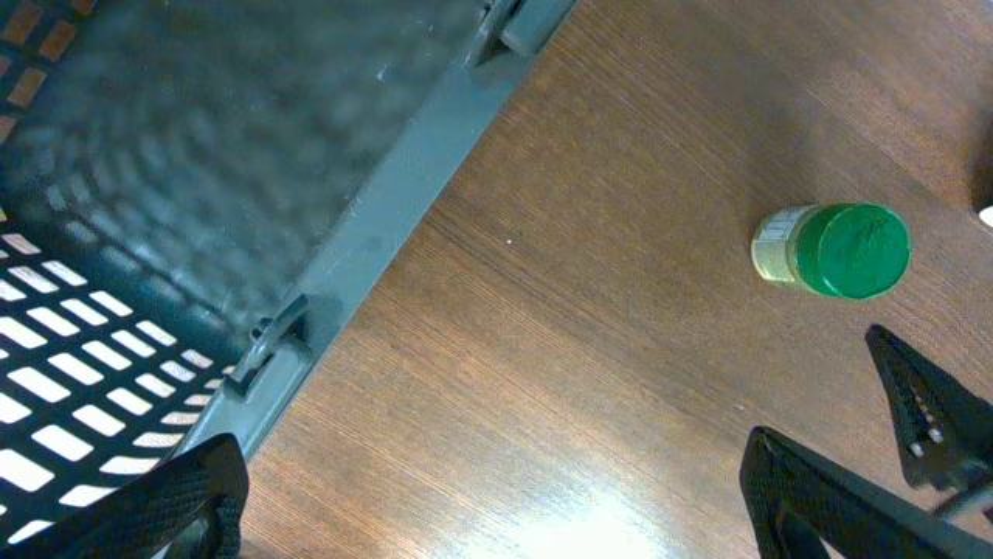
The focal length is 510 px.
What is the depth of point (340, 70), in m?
0.356
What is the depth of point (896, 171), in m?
0.423
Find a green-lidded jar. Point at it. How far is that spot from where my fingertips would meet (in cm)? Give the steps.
Where the fingertips would meet: at (493, 458), depth ≈ 9.5 cm
Green-lidded jar: at (832, 249), depth ≈ 33.7 cm
Ahead = object depth - fingertip depth = 33.7 - 9.5 = 24.2 cm
Right of the fingertips ≈ 22.7 cm
Down from the fingertips ≈ -5.5 cm
Straight-line distance = sqrt(ahead^2 + right^2 + down^2) = sqrt(24.2^2 + 22.7^2 + (-5.5)^2) = 33.6 cm
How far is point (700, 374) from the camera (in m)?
0.428
